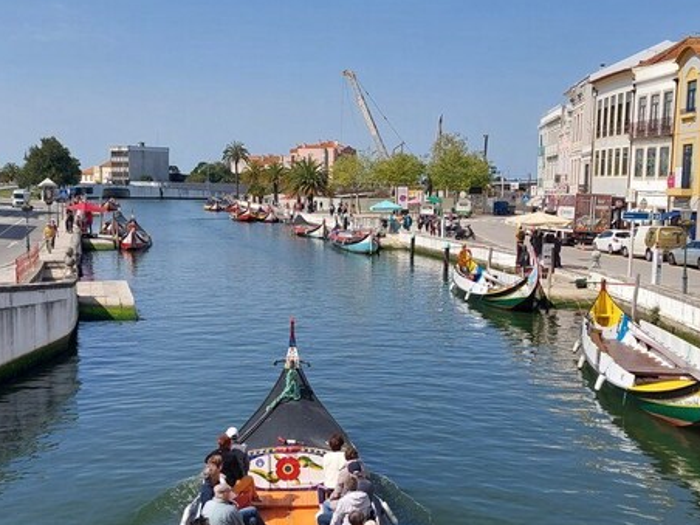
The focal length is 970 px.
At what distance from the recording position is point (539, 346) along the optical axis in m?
35.9

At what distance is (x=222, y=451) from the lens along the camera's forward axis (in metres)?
14.4

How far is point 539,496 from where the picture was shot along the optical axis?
18.5m

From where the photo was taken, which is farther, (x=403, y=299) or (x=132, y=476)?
(x=403, y=299)

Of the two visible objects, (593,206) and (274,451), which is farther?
(593,206)

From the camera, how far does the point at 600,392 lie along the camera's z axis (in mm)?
27655

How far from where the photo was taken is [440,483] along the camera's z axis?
1908cm

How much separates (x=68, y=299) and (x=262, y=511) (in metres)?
20.6

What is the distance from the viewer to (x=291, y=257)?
2926 inches

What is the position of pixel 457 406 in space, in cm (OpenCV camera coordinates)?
(289, 387, 2590)

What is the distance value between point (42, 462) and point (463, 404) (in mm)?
11177

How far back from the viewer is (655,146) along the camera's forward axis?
195ft

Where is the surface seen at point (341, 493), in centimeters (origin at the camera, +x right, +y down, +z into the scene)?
(-12, 318, 1325)

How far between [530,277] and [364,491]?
30755 millimetres

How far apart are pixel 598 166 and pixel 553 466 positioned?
5424 cm

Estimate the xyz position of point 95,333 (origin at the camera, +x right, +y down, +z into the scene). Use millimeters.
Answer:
(-9510, 2666, 36098)

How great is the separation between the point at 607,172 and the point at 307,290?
27.8 meters

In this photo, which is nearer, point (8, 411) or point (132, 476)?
point (132, 476)

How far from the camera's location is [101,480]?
18947 millimetres

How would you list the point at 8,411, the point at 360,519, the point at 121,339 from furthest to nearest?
the point at 121,339 → the point at 8,411 → the point at 360,519

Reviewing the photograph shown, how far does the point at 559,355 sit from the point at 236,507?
2353cm

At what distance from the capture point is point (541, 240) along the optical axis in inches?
2031

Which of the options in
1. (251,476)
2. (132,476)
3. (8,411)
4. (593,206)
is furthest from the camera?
(593,206)
